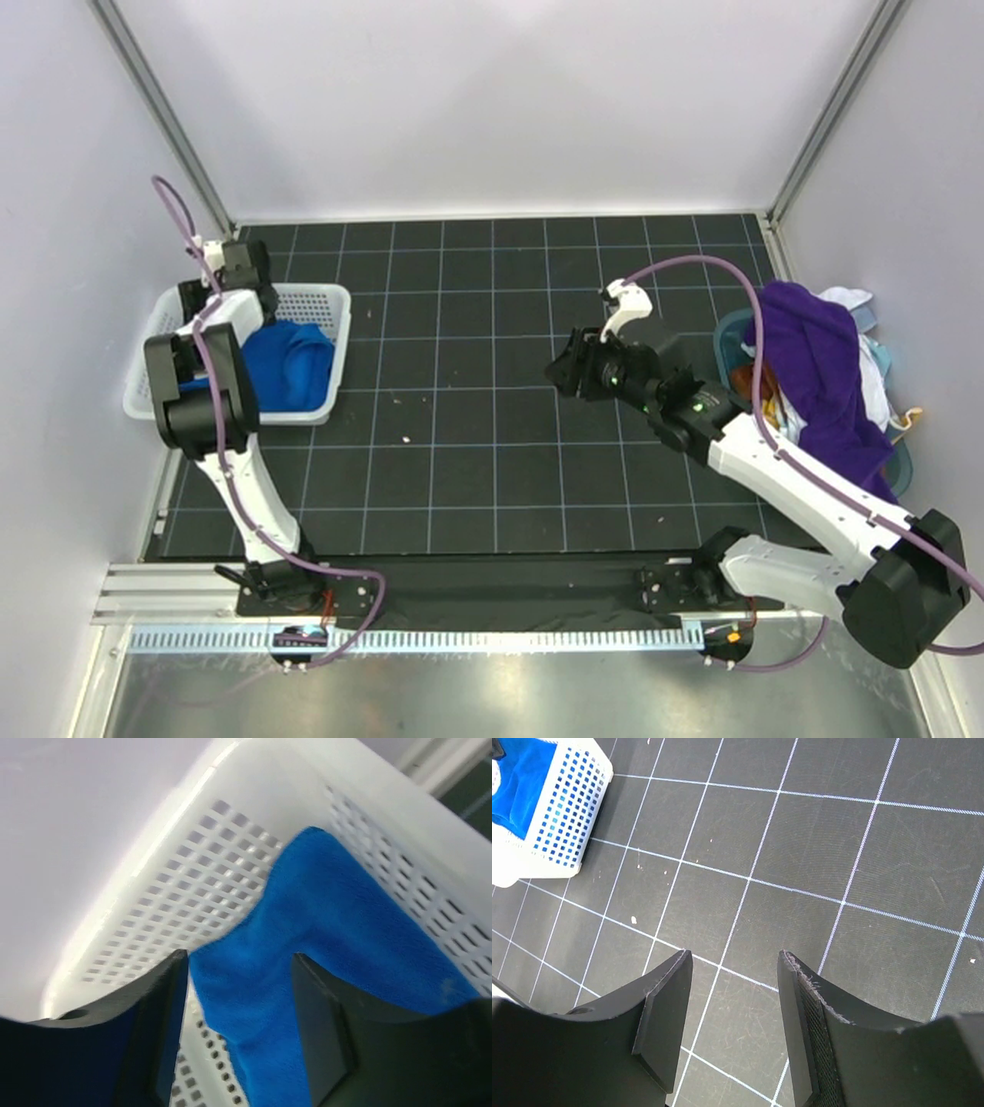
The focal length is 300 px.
the white basket @ (192, 853) side-to-side offset (centimeters)	2.6 left
gap fingertips the blue towel @ (346, 930) (centimeters)	5.7
tool tip to the white basket @ (192, 853) along axis (centimeters)	5.5
